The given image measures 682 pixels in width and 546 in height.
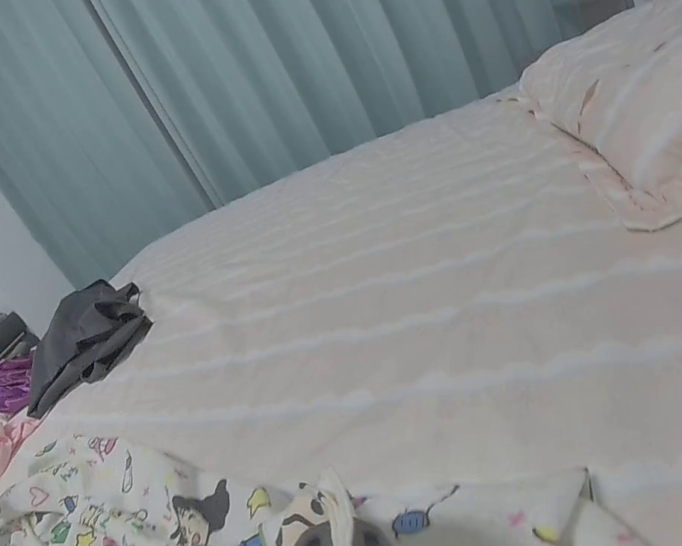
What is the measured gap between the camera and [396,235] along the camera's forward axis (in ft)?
1.56

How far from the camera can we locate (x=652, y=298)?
217 millimetres

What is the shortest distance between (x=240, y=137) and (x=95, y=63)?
0.84m

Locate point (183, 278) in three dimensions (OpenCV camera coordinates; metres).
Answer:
(-0.346, 0.008, 0.816)

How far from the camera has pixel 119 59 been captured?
1525 millimetres

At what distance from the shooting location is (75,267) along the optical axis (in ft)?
7.68

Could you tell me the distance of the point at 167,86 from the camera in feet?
5.12

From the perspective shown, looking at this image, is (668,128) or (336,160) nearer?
(668,128)

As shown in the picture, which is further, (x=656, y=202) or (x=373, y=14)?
(x=373, y=14)

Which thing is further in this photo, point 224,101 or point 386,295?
point 224,101

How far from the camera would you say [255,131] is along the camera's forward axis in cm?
159.1

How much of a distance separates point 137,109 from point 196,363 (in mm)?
1690

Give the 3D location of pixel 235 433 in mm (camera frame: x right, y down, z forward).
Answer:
(-87, 130, 292)

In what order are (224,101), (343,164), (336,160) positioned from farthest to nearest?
(224,101) → (336,160) → (343,164)

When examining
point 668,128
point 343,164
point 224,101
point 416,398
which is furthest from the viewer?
point 224,101

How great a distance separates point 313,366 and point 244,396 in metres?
0.07

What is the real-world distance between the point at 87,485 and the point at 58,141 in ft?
7.35

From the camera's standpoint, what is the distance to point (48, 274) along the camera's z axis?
91.83 inches

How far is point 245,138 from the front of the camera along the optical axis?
1.62 m

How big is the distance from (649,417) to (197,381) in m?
0.40

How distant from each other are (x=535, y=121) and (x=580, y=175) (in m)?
0.28

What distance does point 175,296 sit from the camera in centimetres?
70.8

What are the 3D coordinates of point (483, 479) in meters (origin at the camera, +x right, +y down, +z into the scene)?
(0.074, 0.104, 0.173)
